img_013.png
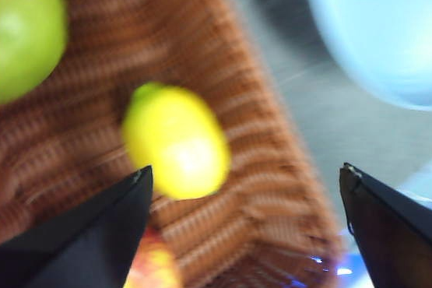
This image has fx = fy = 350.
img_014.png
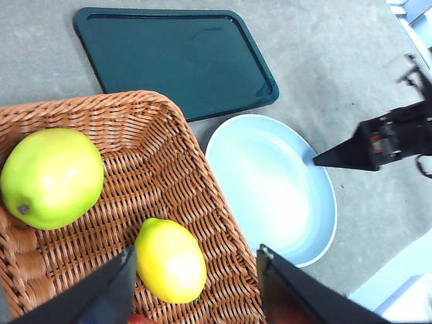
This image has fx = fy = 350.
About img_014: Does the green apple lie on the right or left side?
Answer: left
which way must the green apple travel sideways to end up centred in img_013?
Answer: right
